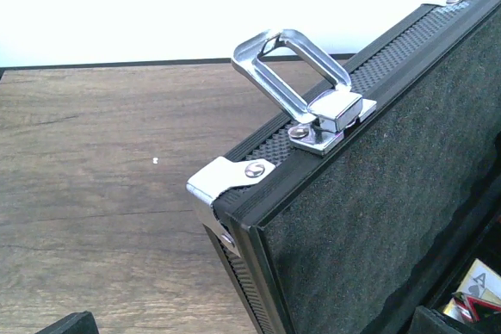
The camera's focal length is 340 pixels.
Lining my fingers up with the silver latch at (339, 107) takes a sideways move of 0.023 m to the right.
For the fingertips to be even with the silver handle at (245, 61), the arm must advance 0.036 m.
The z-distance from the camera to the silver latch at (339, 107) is 0.092 m.
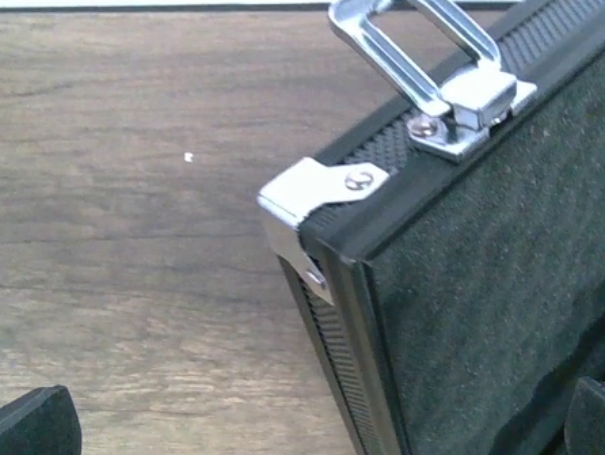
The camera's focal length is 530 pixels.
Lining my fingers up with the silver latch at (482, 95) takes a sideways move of 0.030 m to the right.
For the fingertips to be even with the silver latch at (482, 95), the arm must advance 0.030 m.
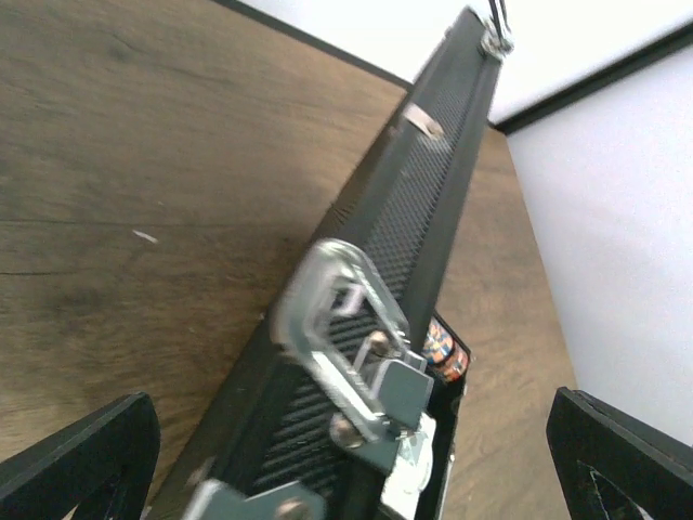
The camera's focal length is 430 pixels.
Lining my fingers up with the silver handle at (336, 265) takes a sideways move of 0.004 m to the left.
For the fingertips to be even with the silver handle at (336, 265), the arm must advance 0.019 m.
